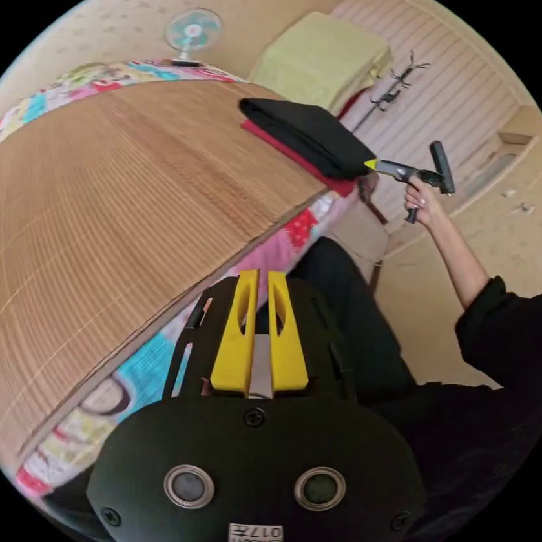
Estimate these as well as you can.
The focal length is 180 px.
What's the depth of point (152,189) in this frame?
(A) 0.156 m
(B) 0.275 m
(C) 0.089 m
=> (A)
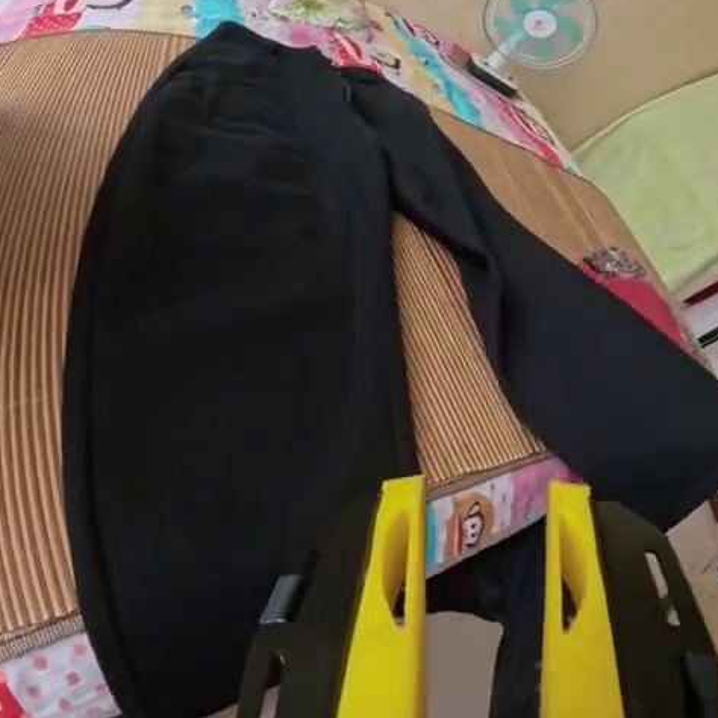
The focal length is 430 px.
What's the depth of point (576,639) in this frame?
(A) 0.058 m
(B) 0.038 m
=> (A)
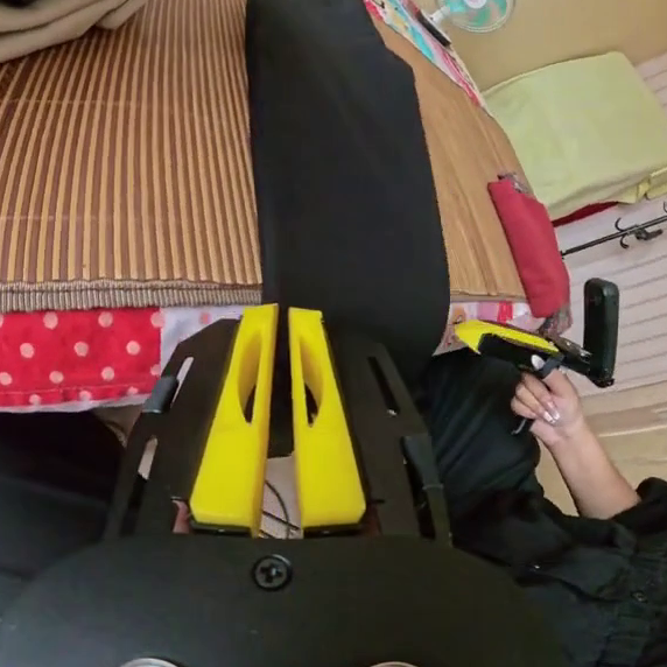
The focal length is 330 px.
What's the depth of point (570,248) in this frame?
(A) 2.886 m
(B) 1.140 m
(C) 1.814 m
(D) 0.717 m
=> (C)
